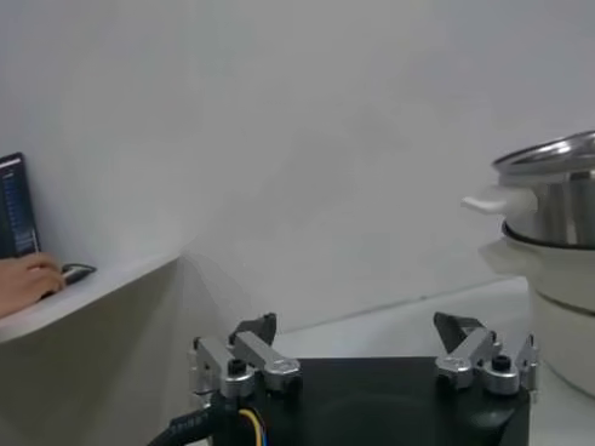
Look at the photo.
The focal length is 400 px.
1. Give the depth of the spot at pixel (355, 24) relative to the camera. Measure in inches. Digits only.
24.8
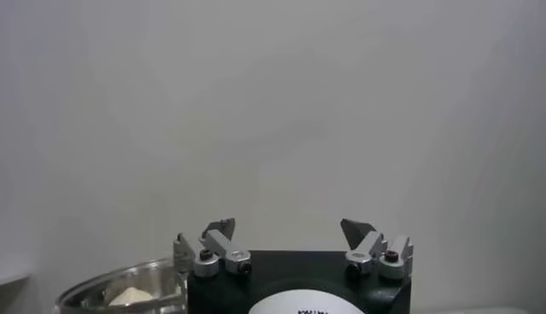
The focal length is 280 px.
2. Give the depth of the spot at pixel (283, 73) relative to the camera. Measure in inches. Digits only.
25.9
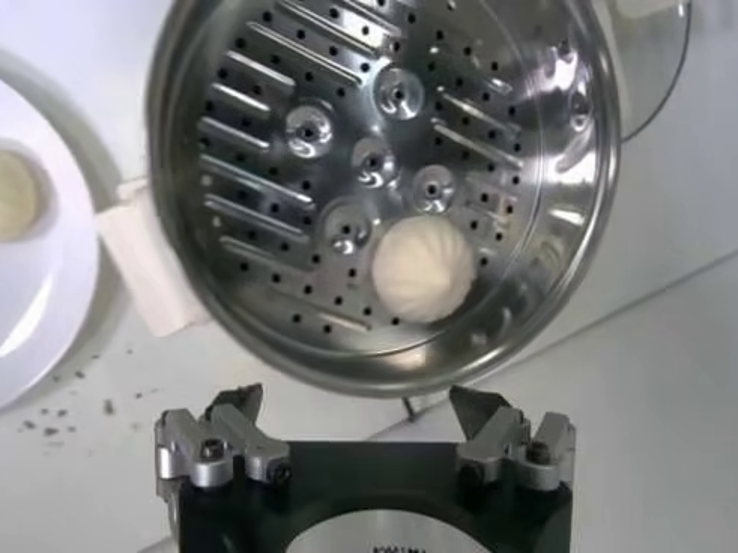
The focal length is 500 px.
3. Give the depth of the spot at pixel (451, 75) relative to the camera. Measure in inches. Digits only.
14.6
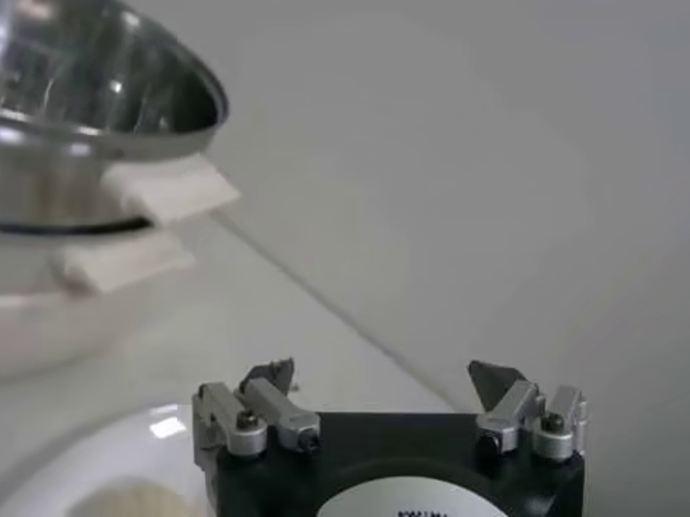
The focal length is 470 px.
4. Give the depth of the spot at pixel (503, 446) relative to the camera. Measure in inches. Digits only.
5.7
